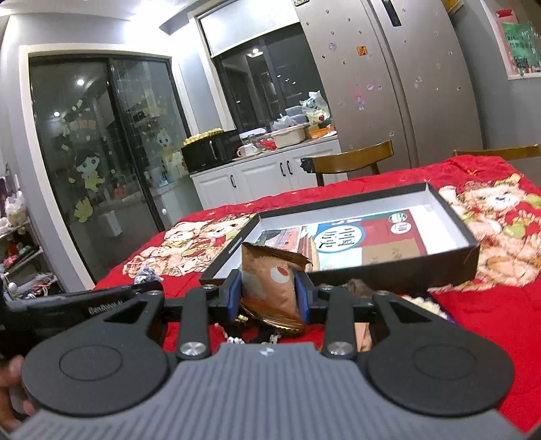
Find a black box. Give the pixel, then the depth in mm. x=388, y=267, 212 millimetres
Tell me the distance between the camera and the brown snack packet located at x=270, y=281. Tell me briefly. I'd say 133 millimetres.
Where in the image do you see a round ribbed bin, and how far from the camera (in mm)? I can't see the round ribbed bin here.
